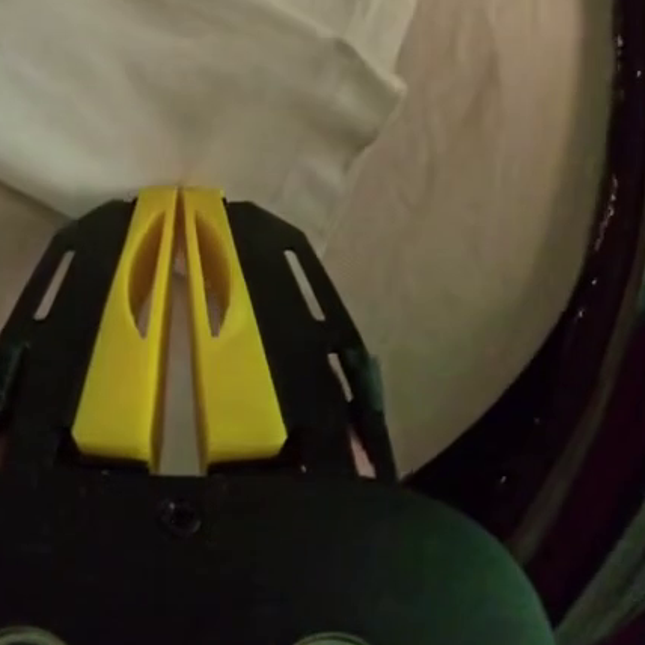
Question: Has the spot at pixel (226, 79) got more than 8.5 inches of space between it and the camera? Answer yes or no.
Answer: no

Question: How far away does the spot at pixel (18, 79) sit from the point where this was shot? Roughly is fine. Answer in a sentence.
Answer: It's 4 inches away.

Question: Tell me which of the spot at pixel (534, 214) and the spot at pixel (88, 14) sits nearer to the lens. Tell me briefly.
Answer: The spot at pixel (88, 14).

